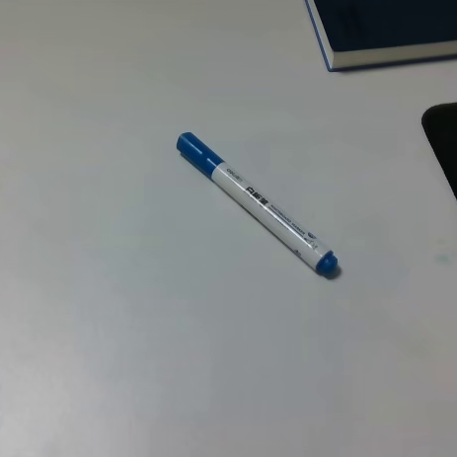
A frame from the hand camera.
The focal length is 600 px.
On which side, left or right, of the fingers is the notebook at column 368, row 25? Right.
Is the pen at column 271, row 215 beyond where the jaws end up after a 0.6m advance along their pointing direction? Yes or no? No.
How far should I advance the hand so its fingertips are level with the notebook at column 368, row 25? 0.396m.
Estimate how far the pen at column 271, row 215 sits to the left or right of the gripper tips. Right by 0.035m.
